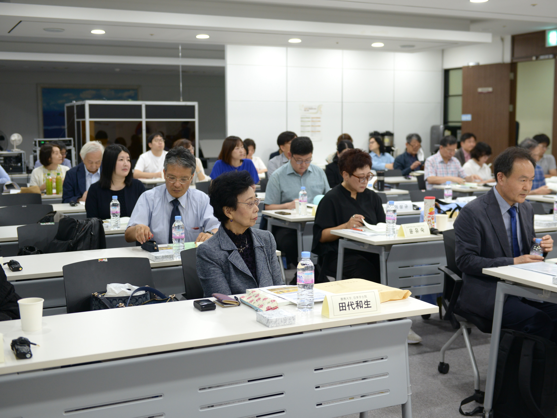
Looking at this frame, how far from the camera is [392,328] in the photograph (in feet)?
7.11

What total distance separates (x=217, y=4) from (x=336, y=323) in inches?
274

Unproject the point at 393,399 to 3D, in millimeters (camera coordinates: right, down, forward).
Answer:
(473, 779, 2213)

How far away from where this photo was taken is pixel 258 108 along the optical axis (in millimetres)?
10427

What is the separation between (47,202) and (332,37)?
504 cm

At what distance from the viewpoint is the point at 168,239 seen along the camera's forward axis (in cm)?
376

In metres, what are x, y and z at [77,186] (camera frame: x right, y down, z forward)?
(-2.11, -0.23, 5.70)

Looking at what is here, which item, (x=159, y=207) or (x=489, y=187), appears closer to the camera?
(x=159, y=207)

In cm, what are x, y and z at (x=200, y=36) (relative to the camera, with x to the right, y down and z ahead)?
(-121, -269, 843)

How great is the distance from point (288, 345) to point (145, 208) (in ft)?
6.53

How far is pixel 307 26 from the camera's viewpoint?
8112 mm

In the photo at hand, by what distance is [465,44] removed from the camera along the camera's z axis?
31.2ft

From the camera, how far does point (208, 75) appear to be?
1748cm

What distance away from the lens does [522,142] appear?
7.05m

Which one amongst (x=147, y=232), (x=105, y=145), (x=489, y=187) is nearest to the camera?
(x=147, y=232)

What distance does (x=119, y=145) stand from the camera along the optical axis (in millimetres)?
4489

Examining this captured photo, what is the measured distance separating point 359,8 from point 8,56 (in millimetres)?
8659

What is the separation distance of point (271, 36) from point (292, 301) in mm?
6960

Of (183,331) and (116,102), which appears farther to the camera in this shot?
(116,102)

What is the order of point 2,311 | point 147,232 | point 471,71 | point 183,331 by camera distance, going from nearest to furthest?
point 183,331 < point 2,311 < point 147,232 < point 471,71

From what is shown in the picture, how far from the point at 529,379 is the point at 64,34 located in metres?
7.93

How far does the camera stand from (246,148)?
29.7 feet

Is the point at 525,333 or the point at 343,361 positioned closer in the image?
the point at 343,361
